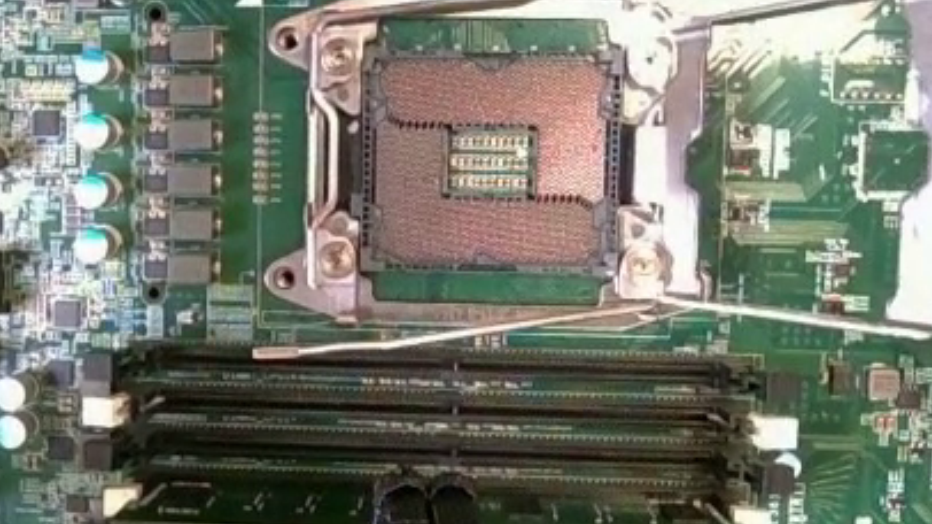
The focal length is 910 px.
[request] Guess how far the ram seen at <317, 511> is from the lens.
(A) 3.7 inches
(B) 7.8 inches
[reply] B
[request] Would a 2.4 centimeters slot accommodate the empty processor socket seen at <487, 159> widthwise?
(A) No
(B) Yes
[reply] A
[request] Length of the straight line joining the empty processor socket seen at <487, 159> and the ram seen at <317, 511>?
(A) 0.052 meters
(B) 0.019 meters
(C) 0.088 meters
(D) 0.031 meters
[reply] C
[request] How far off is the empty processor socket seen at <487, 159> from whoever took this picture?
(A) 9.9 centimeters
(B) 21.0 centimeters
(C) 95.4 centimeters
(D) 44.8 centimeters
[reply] B
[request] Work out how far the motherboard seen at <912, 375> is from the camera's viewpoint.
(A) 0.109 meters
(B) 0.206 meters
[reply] B
